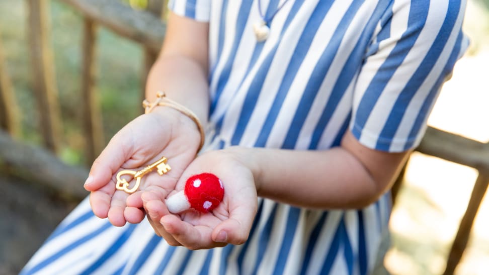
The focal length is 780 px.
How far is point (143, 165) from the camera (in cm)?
59.6
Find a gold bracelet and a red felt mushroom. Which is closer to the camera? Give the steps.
Gold bracelet: at (177, 107), depth ≈ 62.9 cm
Red felt mushroom: at (197, 194), depth ≈ 54.6 cm
Comparison: 54.6 < 62.9
Closer: red felt mushroom
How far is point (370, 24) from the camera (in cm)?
58.7
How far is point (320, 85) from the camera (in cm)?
61.9
